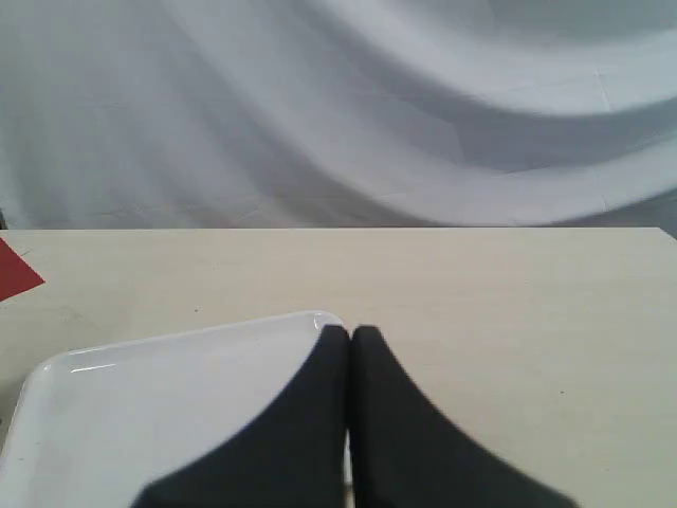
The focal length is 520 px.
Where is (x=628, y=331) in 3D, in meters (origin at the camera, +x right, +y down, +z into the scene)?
(0.282, 0.095, 0.509)

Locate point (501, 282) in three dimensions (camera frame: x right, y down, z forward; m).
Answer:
(0.187, 0.055, 0.595)

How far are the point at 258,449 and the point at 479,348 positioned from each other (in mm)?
447

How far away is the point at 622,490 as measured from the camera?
0.344m

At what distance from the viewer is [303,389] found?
87mm

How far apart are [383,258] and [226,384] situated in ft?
0.919

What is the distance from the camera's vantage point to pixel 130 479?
1.141ft

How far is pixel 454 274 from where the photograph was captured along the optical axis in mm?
611

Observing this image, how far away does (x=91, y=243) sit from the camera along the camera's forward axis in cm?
68.7

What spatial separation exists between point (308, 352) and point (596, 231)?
472mm

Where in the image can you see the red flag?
[17,273]

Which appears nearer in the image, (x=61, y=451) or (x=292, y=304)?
(x=61, y=451)

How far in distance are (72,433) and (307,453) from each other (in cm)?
38.9

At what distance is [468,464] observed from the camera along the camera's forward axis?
0.065 meters

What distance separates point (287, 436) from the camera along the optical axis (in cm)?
7.2

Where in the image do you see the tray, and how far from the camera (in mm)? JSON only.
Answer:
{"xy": [138, 402], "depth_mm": 414}

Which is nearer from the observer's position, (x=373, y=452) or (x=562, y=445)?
(x=373, y=452)

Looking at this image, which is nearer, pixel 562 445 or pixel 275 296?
pixel 562 445

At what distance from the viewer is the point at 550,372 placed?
454 millimetres
